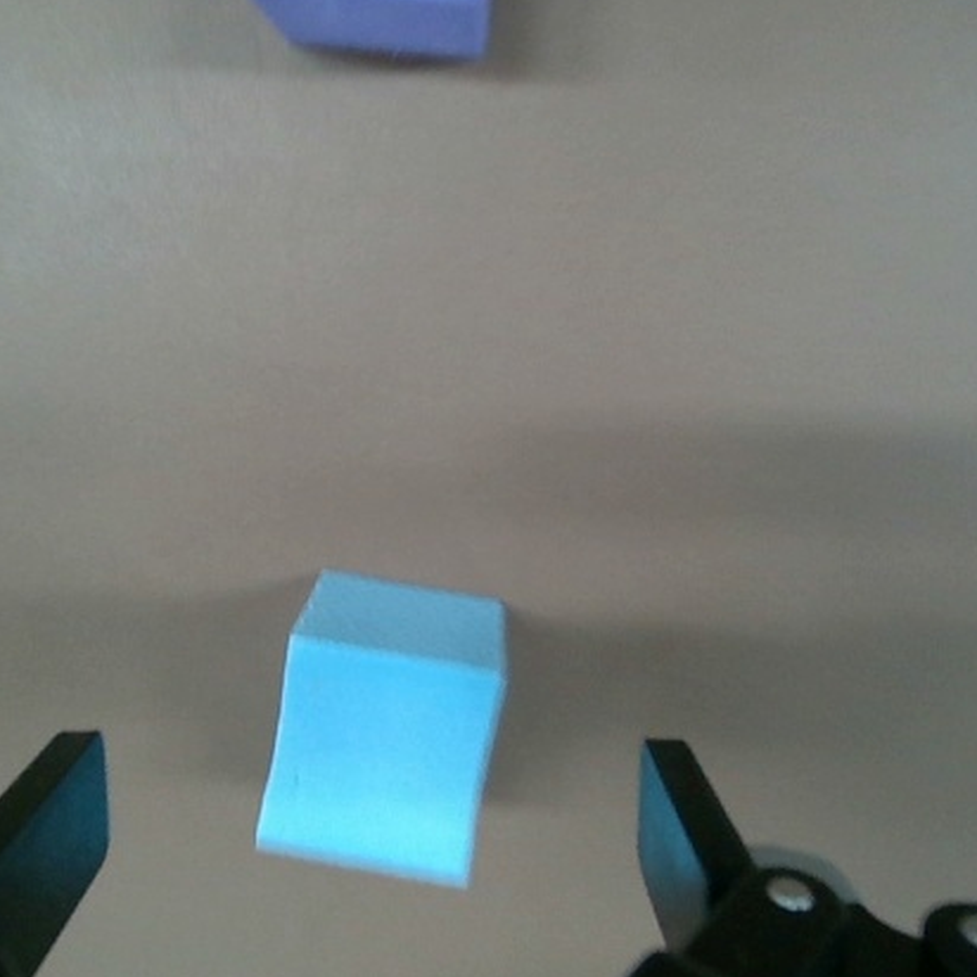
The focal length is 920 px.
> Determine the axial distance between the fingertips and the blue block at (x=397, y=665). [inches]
It's 3.1 inches.
